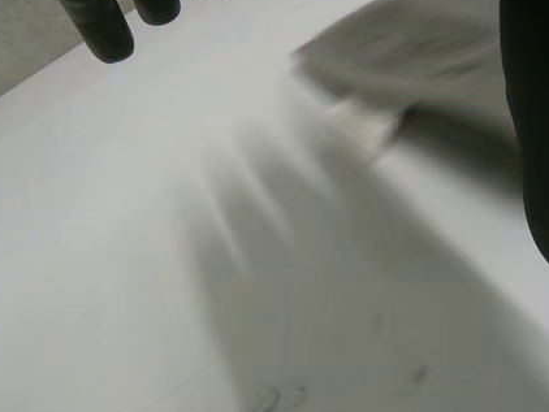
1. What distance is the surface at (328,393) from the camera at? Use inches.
6.6
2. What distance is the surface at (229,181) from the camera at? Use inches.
10.8
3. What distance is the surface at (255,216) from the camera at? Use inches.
9.6
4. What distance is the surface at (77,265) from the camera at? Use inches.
11.4
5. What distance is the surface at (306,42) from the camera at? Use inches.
13.7
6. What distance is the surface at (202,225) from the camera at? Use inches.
10.2
